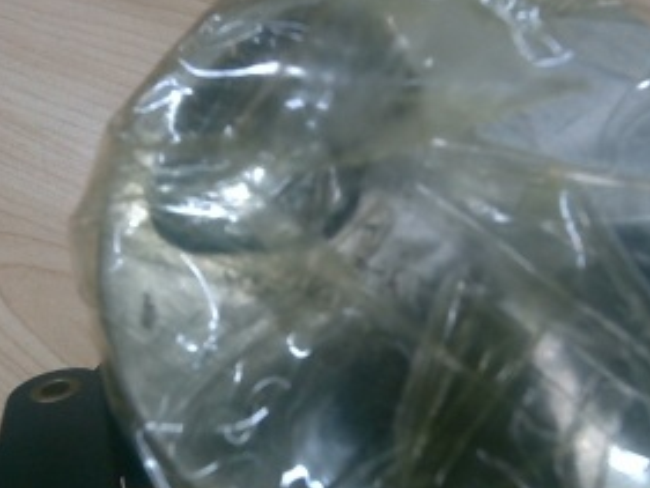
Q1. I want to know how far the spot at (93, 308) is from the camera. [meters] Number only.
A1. 0.140

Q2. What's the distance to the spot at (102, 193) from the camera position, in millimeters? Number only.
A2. 166

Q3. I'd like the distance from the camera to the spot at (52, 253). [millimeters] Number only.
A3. 162

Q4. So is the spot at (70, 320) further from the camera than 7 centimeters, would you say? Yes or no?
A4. yes

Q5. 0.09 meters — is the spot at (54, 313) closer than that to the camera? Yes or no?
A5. no

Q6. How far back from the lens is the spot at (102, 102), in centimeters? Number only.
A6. 18.4

